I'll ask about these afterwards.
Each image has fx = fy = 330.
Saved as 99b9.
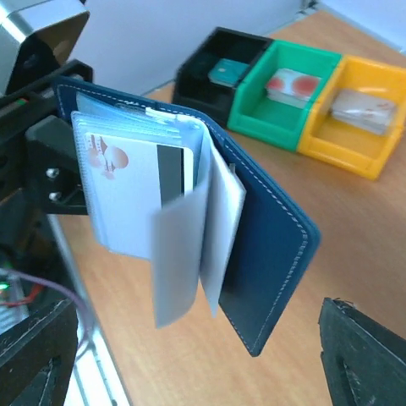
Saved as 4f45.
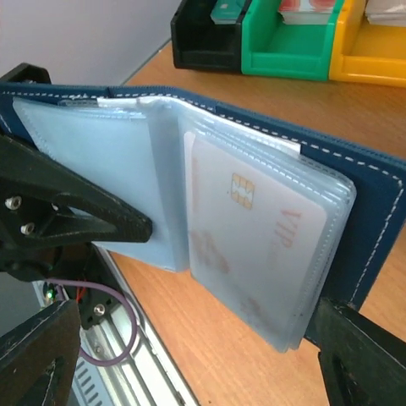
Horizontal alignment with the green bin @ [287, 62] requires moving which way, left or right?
right
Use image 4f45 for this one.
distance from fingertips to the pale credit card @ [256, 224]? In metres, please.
around 0.035 m
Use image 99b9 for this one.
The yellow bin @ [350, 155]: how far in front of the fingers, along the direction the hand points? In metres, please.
around 0.385 m
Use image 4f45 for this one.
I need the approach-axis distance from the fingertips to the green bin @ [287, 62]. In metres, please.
around 0.399 m
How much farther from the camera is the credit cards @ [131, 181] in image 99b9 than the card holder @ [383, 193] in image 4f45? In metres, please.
0.087 m
